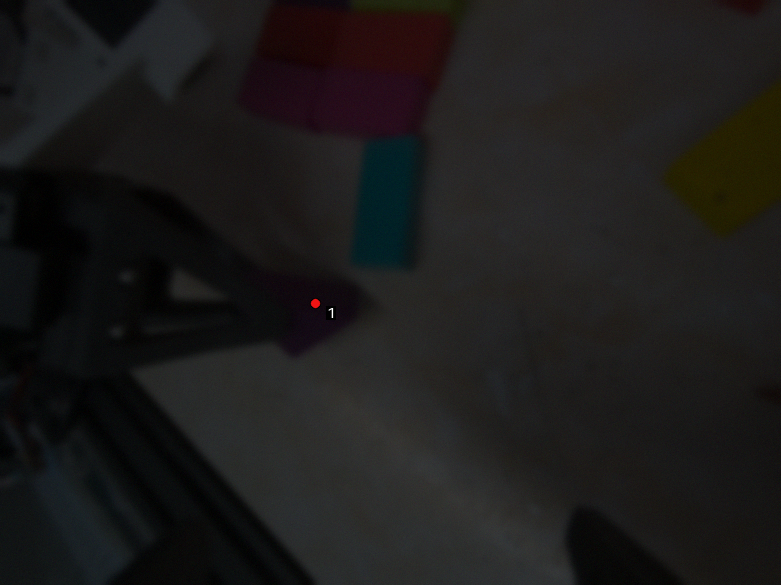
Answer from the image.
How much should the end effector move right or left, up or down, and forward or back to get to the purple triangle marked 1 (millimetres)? left 37 mm, up 12 mm, forward 107 mm
